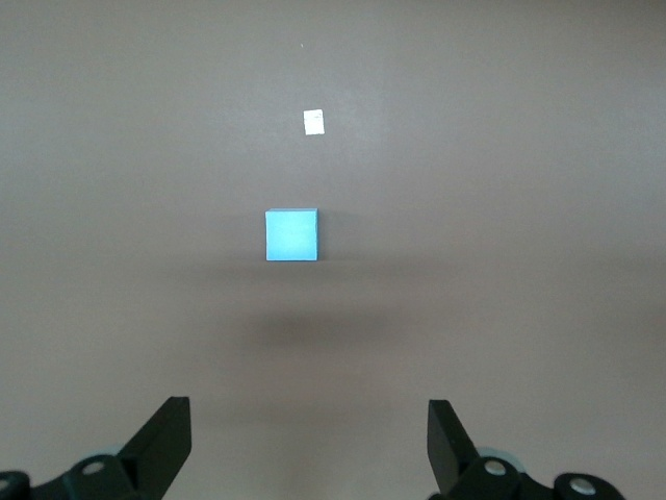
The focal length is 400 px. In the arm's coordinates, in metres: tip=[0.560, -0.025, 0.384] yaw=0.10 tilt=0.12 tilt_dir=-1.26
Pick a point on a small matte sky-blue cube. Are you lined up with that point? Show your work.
Small matte sky-blue cube: at (289, 226)
Spot straight below the gripper: (321, 240)
Error right in the image ≈ -0.038 m
Error up in the image ≈ 0.027 m
Image right, in the arm's axes = (cos(yaw), sin(yaw)) = (cos(0.10), sin(0.10)) = (0.995, 0.100)
Image up, in the arm's axes = (-sin(yaw), cos(yaw)) = (-0.100, 0.995)
Move = error right × image right + error up × image up = -0.038 × (0.995, 0.100) + 0.027 × (-0.100, 0.995) = (-0.041, 0.023) m
New position = tip + move = (0.560, -0.025) + (-0.041, 0.023) = (0.519, -0.002) m
Distance to move = √((-0.041)² + 0.023²) = 0.047 m
Lined up (within 0.02 m)? 0.047 ≥ 0.02, so no
